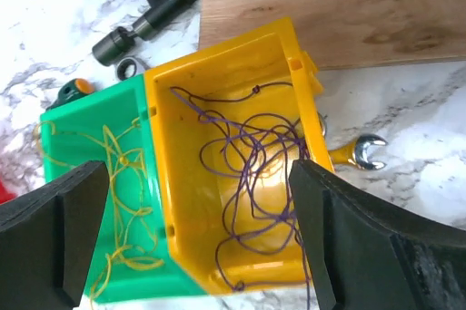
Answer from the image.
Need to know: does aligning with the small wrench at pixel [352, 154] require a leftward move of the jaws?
No
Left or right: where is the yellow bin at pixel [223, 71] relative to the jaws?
Right
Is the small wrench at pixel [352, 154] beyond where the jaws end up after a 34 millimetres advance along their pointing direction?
Yes
